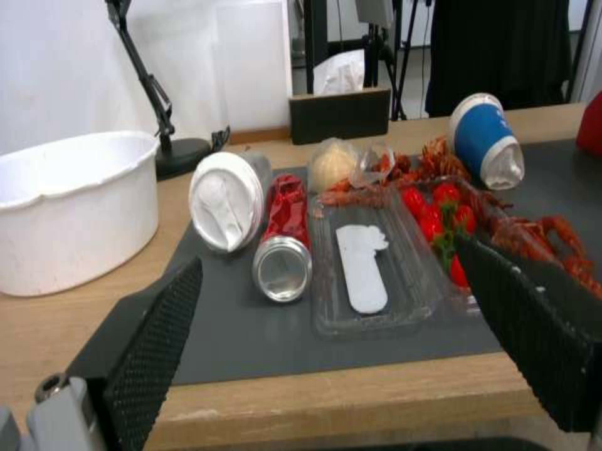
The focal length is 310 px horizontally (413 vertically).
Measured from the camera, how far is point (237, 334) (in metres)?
0.273

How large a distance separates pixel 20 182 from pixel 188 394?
0.387 meters

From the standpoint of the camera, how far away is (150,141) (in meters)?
0.441

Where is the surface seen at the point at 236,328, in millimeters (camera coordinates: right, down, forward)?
(-58, 67, 279)

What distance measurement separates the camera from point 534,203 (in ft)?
1.279

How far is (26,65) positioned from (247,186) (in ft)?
2.527

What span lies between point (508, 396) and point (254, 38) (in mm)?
687

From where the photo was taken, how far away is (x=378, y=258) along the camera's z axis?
1.089 feet

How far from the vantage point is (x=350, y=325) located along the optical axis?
256mm

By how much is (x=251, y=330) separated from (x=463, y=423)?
0.173 m

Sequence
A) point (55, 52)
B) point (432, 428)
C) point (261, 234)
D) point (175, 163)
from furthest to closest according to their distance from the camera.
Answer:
point (55, 52), point (175, 163), point (261, 234), point (432, 428)

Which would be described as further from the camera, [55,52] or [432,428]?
[55,52]

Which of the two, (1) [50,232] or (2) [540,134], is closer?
(1) [50,232]

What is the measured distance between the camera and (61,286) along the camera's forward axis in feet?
1.114

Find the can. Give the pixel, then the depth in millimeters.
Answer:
[285,238], 276 millimeters

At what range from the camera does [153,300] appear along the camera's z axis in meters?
0.089

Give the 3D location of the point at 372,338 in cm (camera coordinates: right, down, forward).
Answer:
(6.1, 6.8, 25.6)

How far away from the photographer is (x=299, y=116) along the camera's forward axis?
2.274ft
